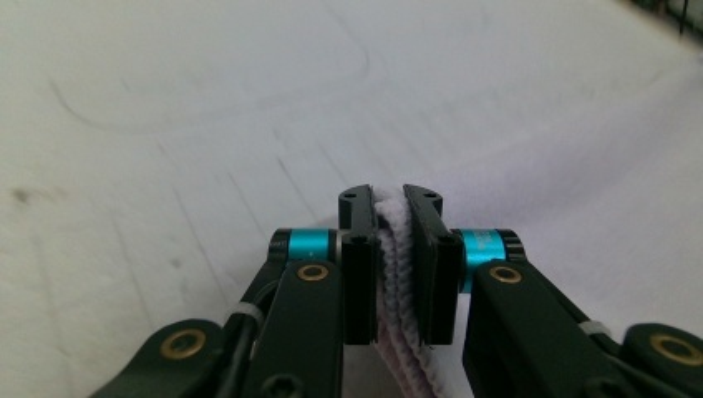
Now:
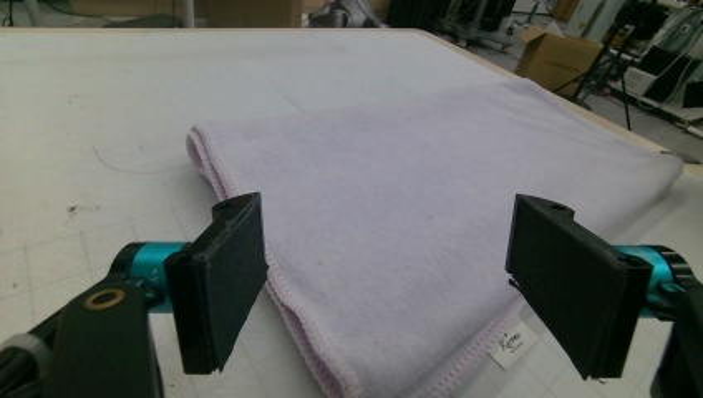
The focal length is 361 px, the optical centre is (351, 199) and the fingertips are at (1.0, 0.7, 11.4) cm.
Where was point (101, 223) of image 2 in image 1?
[69, 219]
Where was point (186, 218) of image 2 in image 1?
[197, 211]
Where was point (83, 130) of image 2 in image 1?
[36, 49]
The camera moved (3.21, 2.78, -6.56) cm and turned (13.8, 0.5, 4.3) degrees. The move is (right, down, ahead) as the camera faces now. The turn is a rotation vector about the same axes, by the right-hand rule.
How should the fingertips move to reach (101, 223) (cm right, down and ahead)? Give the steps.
In image 1: (69, 219)
Lens distortion: small
Corrected for the turn = (69, 219) rotated by (-13.8, -0.5, -4.3) degrees = (55, 333)
Shift in y = 333 - 223 = 110 px
Pixels from centre = 333 - 199 = 134 px
Depth = (focal length * move down - pixels from centre * move ahead) / shift = (361 * 2.78 - 134 * (-6.56)) / 110 = (1003.58 - (-879.04)) / 110 = 1882.62 / 110 = 17.1 cm
Right of the camera ≈ -12.0 cm
Down from the camera ≈ 1.1 cm
From the fingertips = (right, down, depth) - fingertips = (-12.0, 1.1, 17.1) - (1.0, 0.7, 11.4) = (-13.0, 0.4, 5.7) cm
Between the fingers? no
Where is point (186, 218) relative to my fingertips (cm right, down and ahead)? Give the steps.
In image 1: (197, 211)
Lens distortion: small
Corrected for the turn = (197, 211) rotated by (-13.8, -0.5, -4.3) degrees = (191, 313)
Shift in y = 313 - 218 = 95 px
Pixels from centre = 313 - 199 = 114 px
Depth = (focal length * move down - pixels from centre * move ahead) / shift = (361 * 2.78 - 114 * (-6.56)) / 95 = (1003.58 - (-747.84)) / 95 = 1751.42 / 95 = 18.4 cm
Right of the camera = (x - centre x) * depth / focal length = (186 - 351) * 18.4 / 361 = -8.4 cm
Down from the camera = (y - centre y) * depth / focal length = (218 - 199) * 18.4 / 361 = 1.0 cm
From the fingertips = (right, down, depth) - fingertips = (-8.4, 1.0, 18.4) - (1.0, 0.7, 11.4) = (-9.4, 0.3, 7.0) cm
Between the fingers? no
